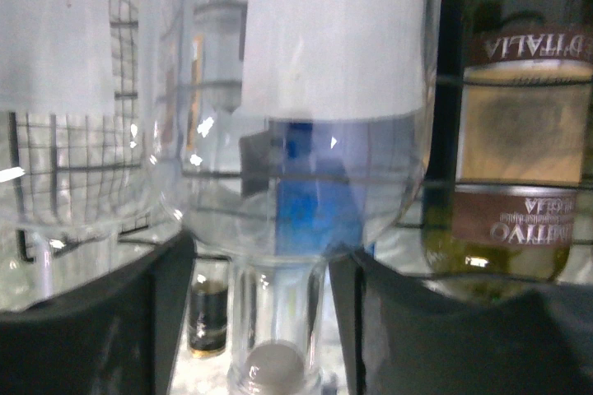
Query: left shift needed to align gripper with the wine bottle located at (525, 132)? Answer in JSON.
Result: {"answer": false}
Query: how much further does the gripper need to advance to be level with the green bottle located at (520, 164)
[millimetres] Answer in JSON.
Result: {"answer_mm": 36}
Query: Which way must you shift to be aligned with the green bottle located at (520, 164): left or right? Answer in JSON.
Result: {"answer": "right"}
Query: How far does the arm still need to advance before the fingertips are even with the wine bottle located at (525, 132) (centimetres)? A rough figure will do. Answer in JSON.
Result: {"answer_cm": 5}
